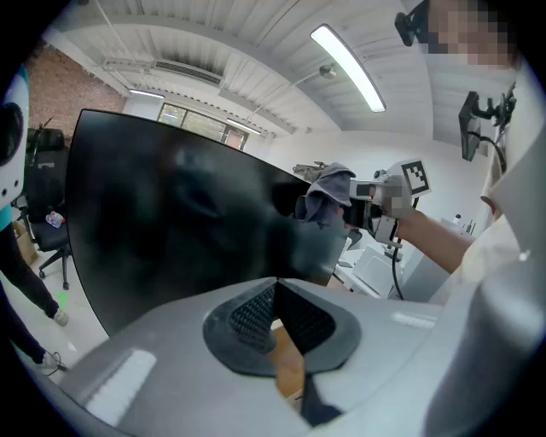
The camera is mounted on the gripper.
How far back from the lens is the point at x=357, y=177, in inches? No need to be exact. Leave out the unit.
76
Can you tell me whether the point at x=260, y=183 or the point at x=351, y=188 is closer to the camera?
point at x=260, y=183
Please report the distance between the lens and the point at x=339, y=179. In inches, please. No need to be exact. Leave out the unit.
8
Measure the straight-line distance from the point at x=311, y=146 to the point at x=323, y=131. In inches, please. No need to be exact. Leave out the unit.
19
If I'm looking through this camera, how far away is the point at x=311, y=146, in inches? No need to be exact. Leave out the unit.
114
